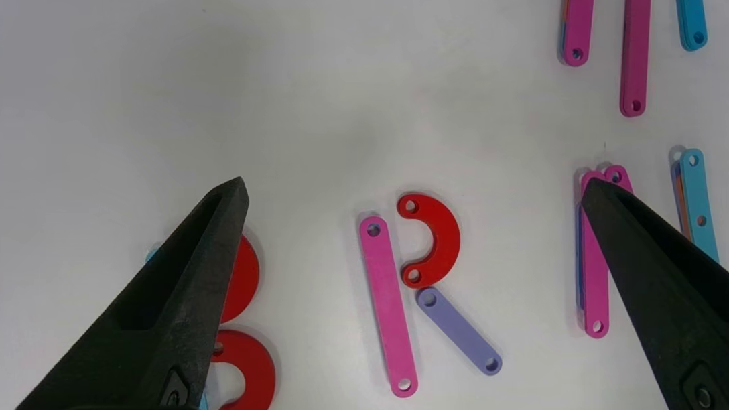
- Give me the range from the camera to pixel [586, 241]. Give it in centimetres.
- 32.5 centimeters
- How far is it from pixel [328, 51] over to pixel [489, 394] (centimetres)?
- 28.3 centimeters
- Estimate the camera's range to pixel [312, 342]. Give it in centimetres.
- 30.8 centimeters
